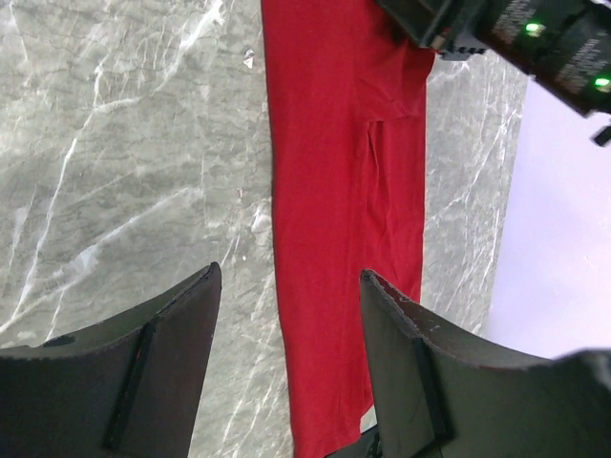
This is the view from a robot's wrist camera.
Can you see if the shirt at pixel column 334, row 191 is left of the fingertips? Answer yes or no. no
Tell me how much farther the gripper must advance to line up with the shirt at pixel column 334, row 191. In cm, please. 18.5
